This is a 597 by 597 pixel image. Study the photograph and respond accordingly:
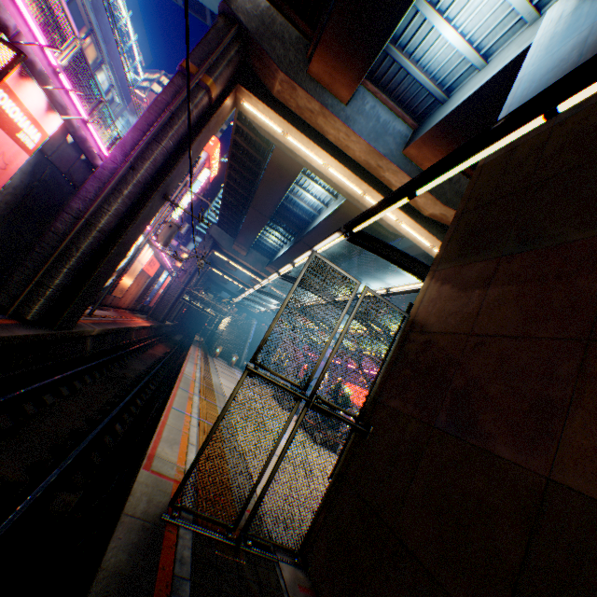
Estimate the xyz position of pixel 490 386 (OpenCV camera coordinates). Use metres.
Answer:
(2.52, 1.16, 3.92)

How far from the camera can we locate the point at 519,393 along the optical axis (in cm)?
356

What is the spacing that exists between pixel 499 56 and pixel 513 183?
25.1 feet

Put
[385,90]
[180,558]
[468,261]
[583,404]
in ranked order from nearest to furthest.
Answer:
1. [583,404]
2. [180,558]
3. [468,261]
4. [385,90]

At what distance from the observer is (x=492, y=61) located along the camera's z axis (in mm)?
10219

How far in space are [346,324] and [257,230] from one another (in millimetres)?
28008

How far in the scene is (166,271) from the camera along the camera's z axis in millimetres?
33281

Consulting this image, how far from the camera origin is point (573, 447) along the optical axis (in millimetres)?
2867

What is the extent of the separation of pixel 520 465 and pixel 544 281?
241 cm

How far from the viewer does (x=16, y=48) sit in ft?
14.5

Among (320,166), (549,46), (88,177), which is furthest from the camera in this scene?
(320,166)

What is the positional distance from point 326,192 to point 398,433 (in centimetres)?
1981

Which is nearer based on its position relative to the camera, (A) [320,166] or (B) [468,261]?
(B) [468,261]

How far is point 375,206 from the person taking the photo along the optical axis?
630 centimetres

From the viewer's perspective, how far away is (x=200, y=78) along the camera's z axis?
11633 mm

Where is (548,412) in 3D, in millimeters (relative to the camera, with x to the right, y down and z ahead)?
(2679, 1222, 3193)

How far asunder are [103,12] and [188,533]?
32.6 m

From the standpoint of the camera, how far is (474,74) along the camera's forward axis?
1110 centimetres

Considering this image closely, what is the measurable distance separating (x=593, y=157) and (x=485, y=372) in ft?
12.0

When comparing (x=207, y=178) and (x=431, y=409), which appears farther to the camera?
(x=207, y=178)

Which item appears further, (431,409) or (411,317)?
(411,317)

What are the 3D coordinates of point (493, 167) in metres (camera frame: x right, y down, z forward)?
(4.32, -2.90, 6.61)

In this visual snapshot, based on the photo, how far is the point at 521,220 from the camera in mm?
5027
